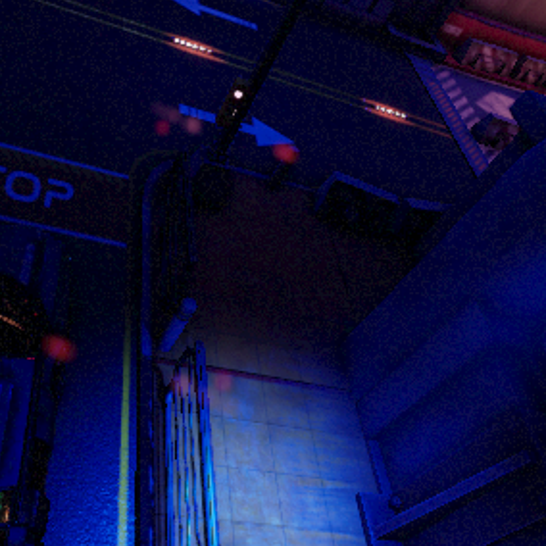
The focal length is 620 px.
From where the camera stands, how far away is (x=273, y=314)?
34.4ft

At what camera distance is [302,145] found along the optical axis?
14.9 m

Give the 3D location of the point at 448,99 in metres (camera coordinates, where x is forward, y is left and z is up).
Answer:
(20.96, -5.65, 5.81)

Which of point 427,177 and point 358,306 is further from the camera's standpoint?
point 427,177

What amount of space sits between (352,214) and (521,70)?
51.8 feet

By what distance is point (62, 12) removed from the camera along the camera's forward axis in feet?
45.8

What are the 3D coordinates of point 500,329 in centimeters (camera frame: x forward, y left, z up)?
(810, -273, -66)

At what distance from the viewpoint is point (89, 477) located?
744cm

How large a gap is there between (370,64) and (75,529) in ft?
56.6

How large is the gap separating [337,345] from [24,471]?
20.4 feet

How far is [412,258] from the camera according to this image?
1346cm

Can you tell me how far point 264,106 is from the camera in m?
15.3

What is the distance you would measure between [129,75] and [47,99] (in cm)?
247

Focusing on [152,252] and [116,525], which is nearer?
[116,525]

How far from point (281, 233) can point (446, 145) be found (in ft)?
28.7

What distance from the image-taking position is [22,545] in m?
5.33

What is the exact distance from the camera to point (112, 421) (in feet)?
26.4

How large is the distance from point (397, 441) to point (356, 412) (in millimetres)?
850

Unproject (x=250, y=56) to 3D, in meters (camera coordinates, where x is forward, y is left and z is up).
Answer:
(16.81, 0.68, 6.04)

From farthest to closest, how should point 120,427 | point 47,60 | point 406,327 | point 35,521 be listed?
point 47,60 > point 406,327 > point 120,427 > point 35,521

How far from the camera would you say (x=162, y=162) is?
11.7m

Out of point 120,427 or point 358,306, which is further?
point 358,306

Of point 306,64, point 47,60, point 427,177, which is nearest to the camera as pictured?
point 47,60
